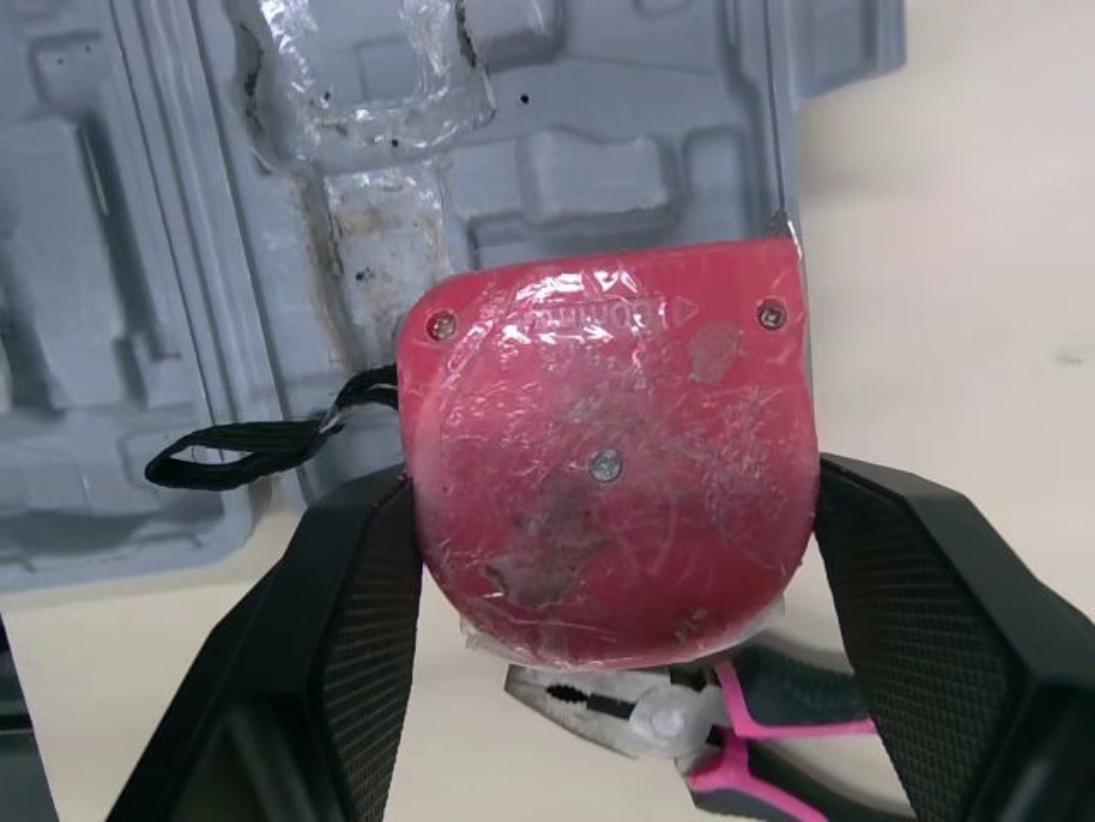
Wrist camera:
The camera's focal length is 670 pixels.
Of the pair the scuffed red tape measure and the pliers, the one farther out is the pliers.
A gripper closing on the scuffed red tape measure needs an opening of about 2.2 in.
